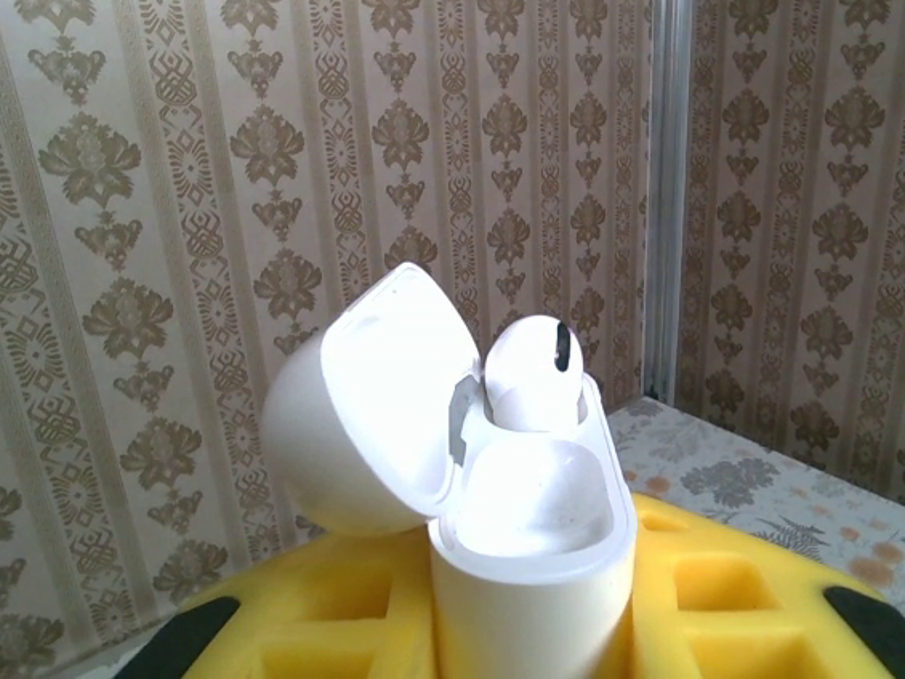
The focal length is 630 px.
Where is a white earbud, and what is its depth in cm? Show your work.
Pixel: (535, 359)
Endpoints: (486, 373), (582, 373)
Span in the image = 582 - 486 = 96 px
Physical span ~ 1.4 cm
Distance = focal length * physical span / span in the image = 630 * 1.4 / 96 = 9.2 cm
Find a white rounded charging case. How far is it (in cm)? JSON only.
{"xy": [382, 442], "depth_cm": 5.7}
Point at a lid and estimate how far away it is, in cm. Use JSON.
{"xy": [364, 402], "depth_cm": 5.8}
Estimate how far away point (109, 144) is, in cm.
50.8
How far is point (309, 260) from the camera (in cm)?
63.6
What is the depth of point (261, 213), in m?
0.596
